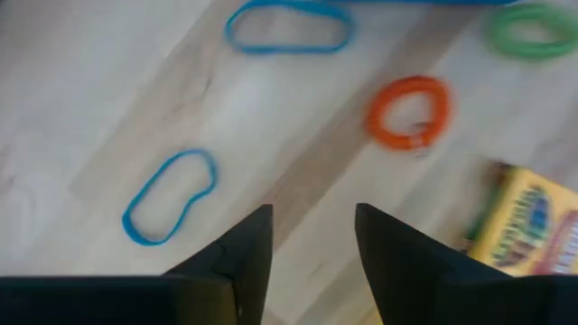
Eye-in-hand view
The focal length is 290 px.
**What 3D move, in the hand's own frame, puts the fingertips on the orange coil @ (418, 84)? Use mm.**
Travel 71 mm right, 41 mm up and 95 mm forward.

